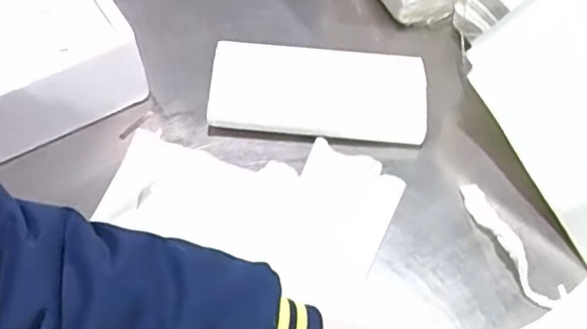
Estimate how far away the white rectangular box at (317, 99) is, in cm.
74.6
